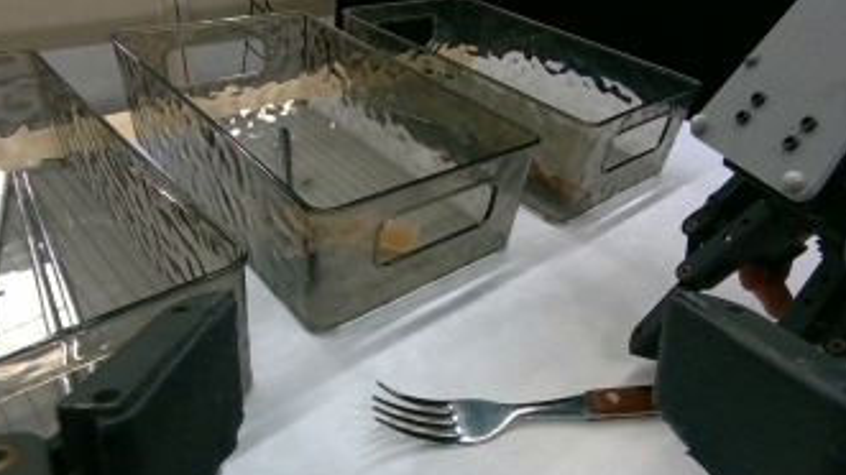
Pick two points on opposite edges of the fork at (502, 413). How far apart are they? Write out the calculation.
Real size: about 12.4 cm
Edges: (374, 411), (637, 416)
Size in pixels = sqrt((637 - 374)^2 + (416 - 411)^2) = 263 px
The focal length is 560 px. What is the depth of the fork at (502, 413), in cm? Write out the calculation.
Depth = focal length * real size / size in pixels = 560 * 12.4 / 263 = 26.4 cm
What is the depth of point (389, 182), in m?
0.41
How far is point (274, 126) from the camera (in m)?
0.46
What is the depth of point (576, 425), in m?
0.26
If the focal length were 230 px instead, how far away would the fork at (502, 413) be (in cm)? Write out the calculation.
Depth = focal length * real size / size in pixels = 230 * 12.4 / 263 = 10.8 cm
